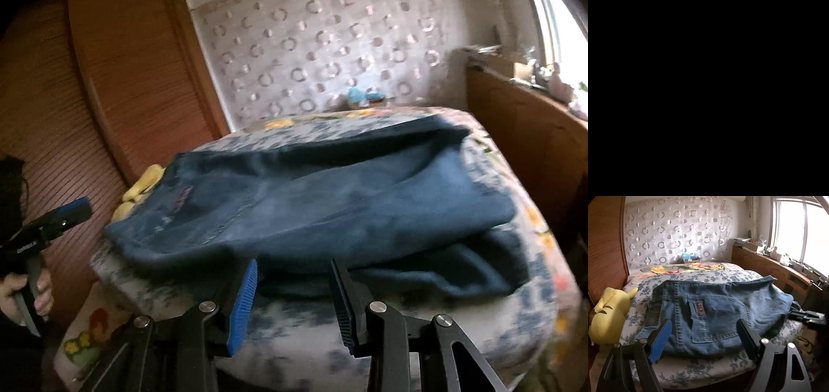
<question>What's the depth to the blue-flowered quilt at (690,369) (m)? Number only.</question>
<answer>0.153</answer>
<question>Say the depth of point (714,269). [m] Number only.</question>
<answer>1.326</answer>
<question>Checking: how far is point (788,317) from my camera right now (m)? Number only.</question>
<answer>0.287</answer>
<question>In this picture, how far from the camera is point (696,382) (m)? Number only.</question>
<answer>0.134</answer>
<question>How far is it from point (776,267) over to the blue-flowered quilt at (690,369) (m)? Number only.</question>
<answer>1.665</answer>
